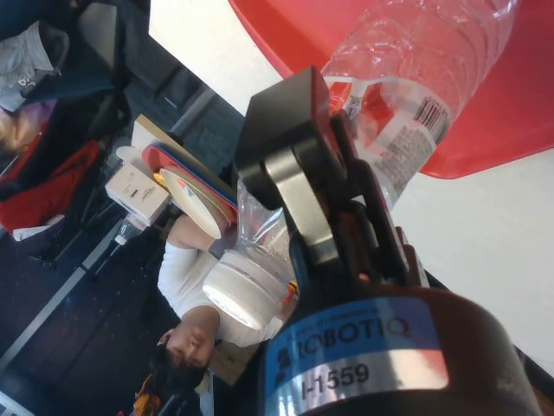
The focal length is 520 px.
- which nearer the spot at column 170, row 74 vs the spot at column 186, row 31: the spot at column 186, row 31
